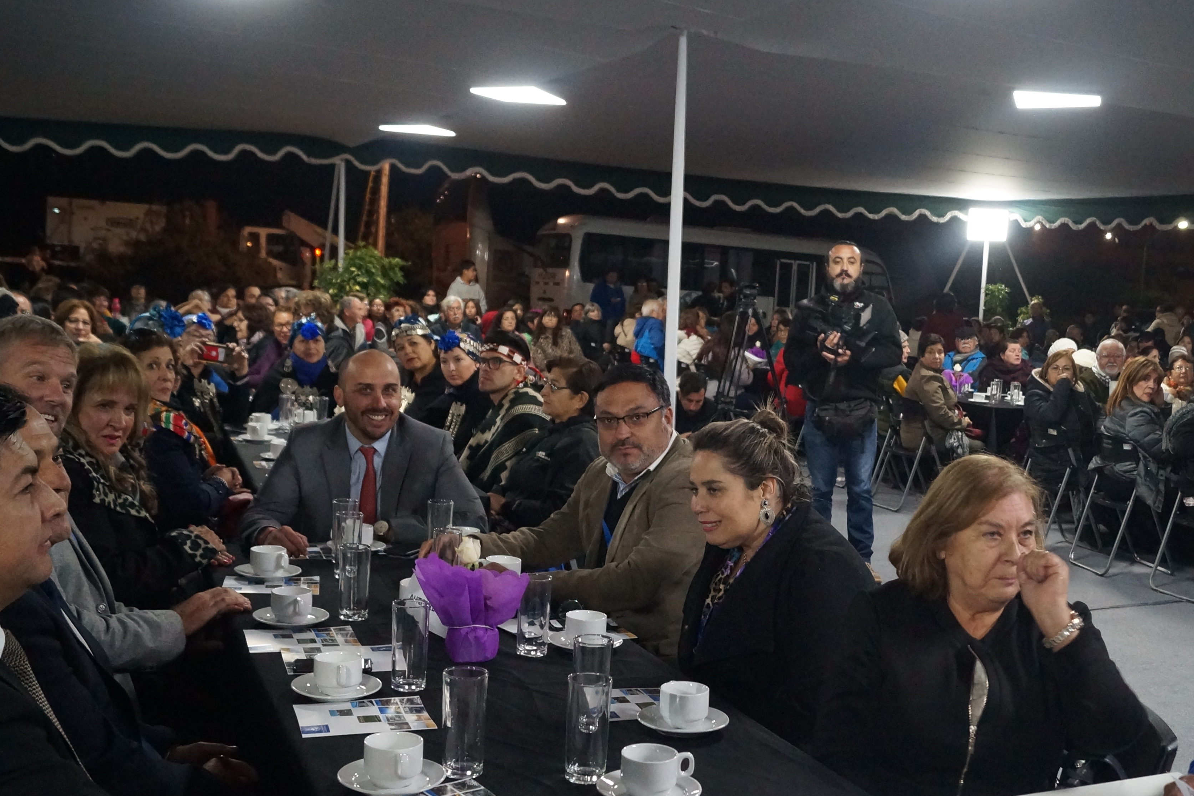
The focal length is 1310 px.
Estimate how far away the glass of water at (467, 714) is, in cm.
184.9
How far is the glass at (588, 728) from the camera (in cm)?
185.0
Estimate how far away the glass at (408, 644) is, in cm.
237.7
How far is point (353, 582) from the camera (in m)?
2.62
